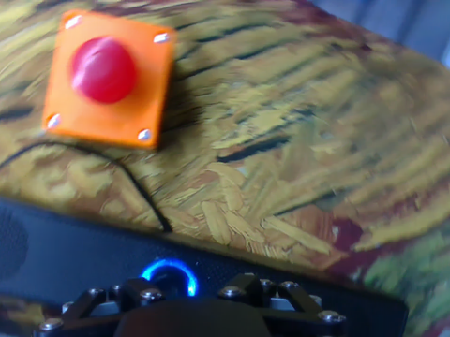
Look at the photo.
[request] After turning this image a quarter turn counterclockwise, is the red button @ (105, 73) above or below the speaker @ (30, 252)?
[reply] above
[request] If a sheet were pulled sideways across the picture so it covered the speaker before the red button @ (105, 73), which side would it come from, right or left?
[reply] left
